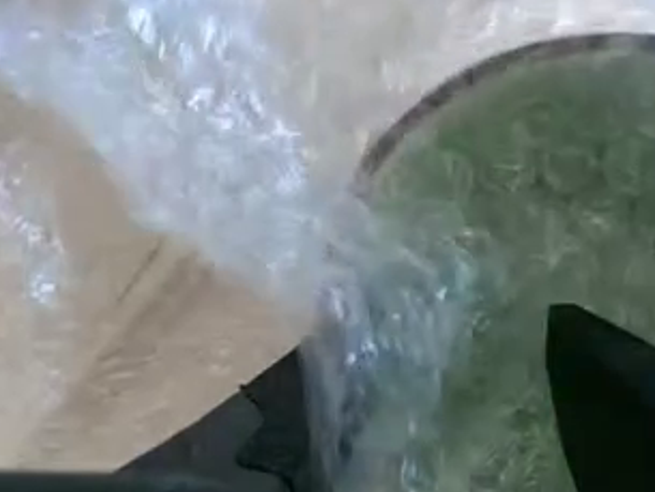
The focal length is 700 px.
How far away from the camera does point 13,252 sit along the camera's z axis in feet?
0.623

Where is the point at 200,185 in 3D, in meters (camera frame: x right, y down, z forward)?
(-0.036, -0.018, 0.205)

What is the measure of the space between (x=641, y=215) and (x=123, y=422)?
0.429 feet

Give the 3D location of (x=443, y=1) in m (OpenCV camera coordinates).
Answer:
(0.042, -0.088, 0.244)

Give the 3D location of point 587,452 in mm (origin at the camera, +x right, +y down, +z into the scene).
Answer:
(32, 26, 86)

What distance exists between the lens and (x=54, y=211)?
0.640 ft

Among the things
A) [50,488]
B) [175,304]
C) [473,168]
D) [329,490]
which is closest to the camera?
[50,488]

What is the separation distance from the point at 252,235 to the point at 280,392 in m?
0.128

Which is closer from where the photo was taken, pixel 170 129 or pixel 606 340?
pixel 606 340

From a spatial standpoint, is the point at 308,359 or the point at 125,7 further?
the point at 125,7

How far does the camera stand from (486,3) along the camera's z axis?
0.807 ft

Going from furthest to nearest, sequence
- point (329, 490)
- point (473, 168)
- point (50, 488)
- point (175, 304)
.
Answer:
point (175, 304)
point (473, 168)
point (329, 490)
point (50, 488)

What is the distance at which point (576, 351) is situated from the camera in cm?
8.8

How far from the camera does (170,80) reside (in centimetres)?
21.8

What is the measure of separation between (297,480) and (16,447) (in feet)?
0.442

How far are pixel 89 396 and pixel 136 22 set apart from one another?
0.385 ft

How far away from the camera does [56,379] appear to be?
0.591 feet

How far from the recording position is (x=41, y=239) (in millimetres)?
192

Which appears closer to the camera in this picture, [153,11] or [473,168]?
[473,168]

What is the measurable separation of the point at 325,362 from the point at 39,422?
0.120 meters

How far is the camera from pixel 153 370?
0.603 ft

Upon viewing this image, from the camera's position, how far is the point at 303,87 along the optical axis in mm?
225

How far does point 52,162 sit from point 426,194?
118mm
